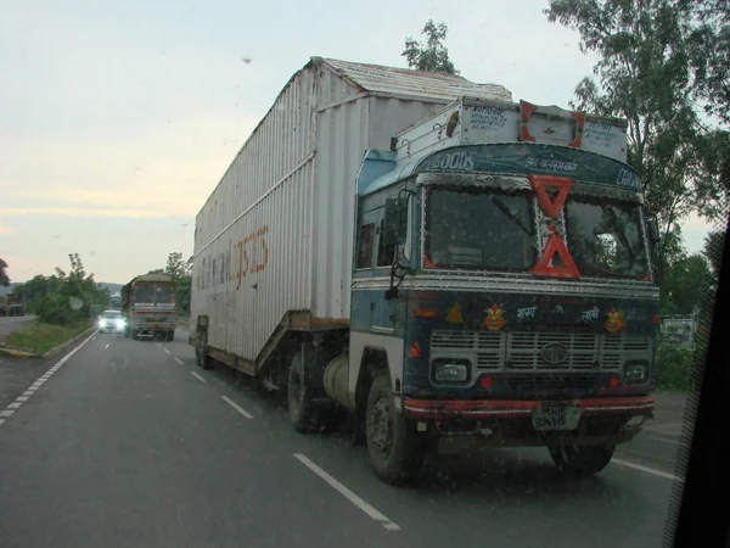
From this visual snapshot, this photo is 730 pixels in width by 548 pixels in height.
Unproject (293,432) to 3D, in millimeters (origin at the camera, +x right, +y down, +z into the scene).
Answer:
(-939, 2095, 10211)

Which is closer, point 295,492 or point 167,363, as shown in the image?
point 295,492

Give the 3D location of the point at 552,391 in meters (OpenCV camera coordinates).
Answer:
(1.59, 0.99, 6.53)

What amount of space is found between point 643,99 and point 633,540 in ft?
38.5

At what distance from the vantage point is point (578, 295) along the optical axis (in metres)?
6.62

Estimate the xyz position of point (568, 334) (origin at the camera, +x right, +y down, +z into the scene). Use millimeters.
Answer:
(1735, 513, 6590)

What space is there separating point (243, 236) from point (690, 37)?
9452 millimetres

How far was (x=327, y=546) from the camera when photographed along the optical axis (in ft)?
17.5

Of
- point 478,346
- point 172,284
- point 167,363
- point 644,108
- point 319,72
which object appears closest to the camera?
point 478,346

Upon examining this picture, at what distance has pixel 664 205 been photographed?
1495 centimetres

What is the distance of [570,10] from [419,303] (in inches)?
559

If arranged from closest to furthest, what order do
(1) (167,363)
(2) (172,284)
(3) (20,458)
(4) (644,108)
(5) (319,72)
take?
1. (3) (20,458)
2. (5) (319,72)
3. (4) (644,108)
4. (1) (167,363)
5. (2) (172,284)

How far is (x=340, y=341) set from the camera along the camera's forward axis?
9.31m

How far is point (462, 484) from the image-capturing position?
7293mm

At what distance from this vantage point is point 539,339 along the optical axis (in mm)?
6512

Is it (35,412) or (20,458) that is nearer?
(20,458)

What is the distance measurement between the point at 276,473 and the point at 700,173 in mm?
10793

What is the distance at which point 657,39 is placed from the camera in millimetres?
15992

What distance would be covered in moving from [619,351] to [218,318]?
480 inches

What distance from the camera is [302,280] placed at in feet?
34.1

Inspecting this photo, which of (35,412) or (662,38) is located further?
(662,38)

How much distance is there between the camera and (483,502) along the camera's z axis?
6637 mm

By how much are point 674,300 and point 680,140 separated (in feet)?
13.4
